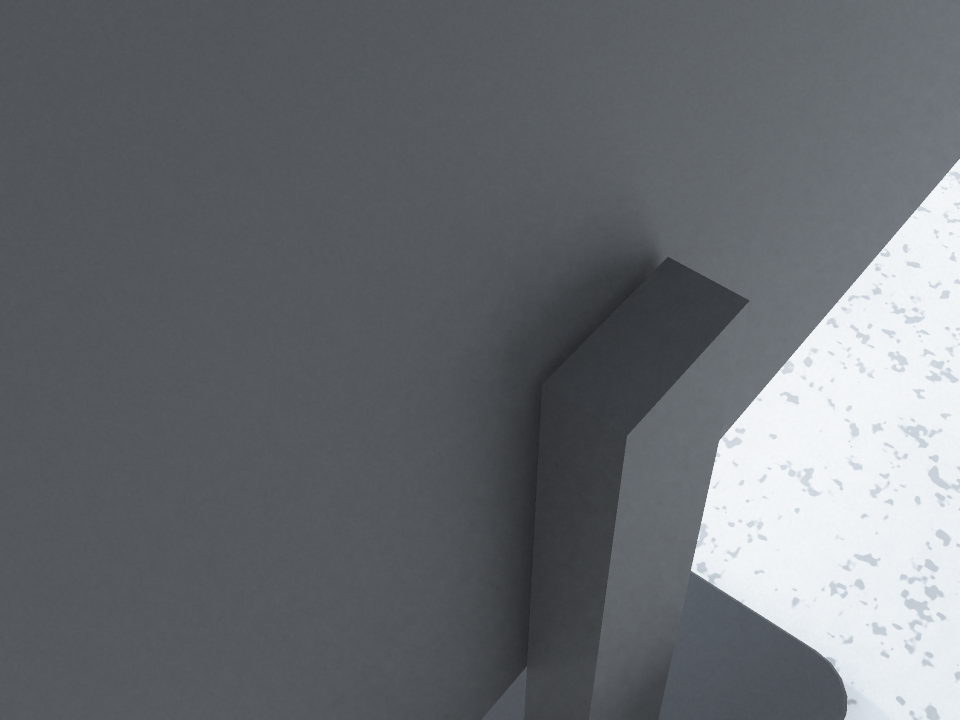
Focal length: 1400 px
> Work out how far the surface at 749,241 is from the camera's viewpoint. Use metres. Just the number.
0.425
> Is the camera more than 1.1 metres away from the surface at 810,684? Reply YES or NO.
NO.
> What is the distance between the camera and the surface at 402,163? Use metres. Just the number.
0.241
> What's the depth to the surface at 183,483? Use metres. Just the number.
0.235
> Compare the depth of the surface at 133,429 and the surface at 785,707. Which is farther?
surface at 785,707
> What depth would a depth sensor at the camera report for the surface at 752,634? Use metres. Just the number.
0.599
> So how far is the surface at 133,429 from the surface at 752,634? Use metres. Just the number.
0.433
